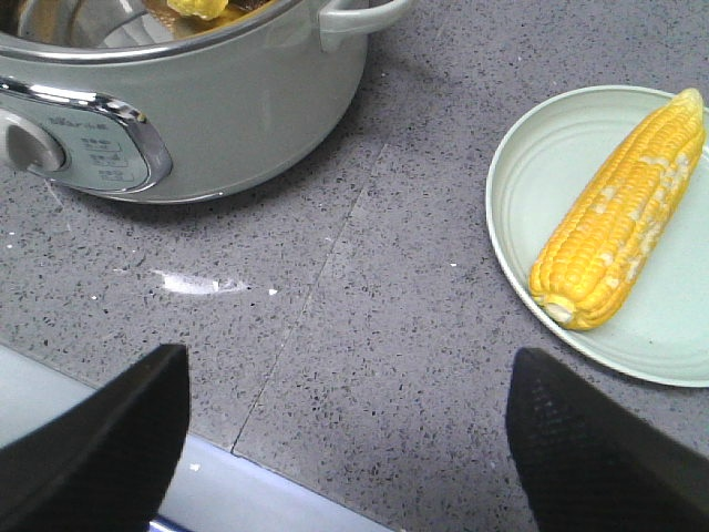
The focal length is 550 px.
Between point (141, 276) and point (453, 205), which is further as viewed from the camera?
point (453, 205)

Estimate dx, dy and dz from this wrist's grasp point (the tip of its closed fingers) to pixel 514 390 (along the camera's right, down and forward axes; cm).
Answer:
(3.3, 0.0, -0.3)

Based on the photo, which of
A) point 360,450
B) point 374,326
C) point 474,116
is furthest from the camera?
point 474,116

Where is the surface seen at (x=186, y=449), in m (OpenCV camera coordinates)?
(-0.090, 0.103, 0.286)

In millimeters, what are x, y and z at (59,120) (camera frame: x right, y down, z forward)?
(-135, -59, 245)

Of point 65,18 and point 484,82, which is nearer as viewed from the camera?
point 65,18

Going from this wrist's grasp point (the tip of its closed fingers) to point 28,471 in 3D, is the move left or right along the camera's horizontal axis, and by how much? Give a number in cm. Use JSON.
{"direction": "left", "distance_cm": 4.2}

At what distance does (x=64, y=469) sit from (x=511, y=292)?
290mm

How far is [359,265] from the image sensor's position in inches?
13.24

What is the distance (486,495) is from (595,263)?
0.433 feet

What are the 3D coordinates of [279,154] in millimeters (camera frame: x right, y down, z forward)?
(-45, -55, 310)

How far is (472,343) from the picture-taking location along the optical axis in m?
0.32

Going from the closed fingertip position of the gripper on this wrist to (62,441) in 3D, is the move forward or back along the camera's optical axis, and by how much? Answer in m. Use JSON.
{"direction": "back", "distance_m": 0.044}

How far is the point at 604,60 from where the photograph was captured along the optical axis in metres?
0.41

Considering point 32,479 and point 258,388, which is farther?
point 258,388

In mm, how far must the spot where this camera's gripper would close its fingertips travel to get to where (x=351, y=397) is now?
190

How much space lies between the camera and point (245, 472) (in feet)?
0.93

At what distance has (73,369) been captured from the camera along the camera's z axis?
1.007ft

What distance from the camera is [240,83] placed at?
25.5 cm

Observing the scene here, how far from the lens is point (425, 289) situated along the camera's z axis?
0.33m

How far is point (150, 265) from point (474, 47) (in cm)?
28.1

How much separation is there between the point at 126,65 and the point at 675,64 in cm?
38.3

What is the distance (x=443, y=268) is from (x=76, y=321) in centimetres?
21.9

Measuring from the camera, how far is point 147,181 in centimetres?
28.4

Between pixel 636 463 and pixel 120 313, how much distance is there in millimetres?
303

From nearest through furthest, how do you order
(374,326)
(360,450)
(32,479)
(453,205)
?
1. (32,479)
2. (360,450)
3. (374,326)
4. (453,205)

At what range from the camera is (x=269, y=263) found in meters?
0.34
